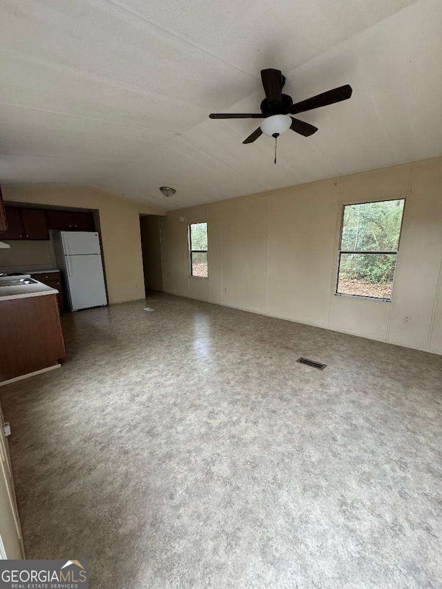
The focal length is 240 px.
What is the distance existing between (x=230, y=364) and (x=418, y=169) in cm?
343

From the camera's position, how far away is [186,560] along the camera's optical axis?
1.12 m

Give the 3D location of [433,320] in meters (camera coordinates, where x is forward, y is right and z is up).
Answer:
(3.10, 2.79, -0.34)

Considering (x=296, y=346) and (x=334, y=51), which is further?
(x=296, y=346)

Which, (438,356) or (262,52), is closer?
(262,52)

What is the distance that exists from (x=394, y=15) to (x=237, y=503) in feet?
9.87

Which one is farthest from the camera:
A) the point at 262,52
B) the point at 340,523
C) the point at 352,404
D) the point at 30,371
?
the point at 30,371

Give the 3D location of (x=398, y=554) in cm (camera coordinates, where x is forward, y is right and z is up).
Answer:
(113, 85, -125)

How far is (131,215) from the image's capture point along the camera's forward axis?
6.07 m

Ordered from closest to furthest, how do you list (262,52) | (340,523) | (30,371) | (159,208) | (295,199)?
1. (340,523)
2. (262,52)
3. (30,371)
4. (295,199)
5. (159,208)

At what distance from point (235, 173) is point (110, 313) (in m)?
3.87

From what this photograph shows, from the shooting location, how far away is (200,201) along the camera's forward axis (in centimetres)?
547

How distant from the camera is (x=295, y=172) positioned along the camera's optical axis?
143 inches

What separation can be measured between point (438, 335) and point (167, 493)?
11.9ft

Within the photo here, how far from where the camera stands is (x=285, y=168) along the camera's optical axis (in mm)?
3506

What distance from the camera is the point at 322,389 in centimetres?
243

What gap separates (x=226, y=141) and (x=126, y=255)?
4.20 meters

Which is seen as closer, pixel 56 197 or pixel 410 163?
pixel 410 163

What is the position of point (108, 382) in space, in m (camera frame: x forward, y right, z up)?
(2.63, -1.26, -0.99)

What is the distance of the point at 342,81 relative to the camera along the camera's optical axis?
1.88 meters

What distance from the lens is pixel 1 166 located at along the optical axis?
308 centimetres

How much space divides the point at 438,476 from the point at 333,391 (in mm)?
948

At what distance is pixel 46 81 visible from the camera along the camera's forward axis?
5.42 feet
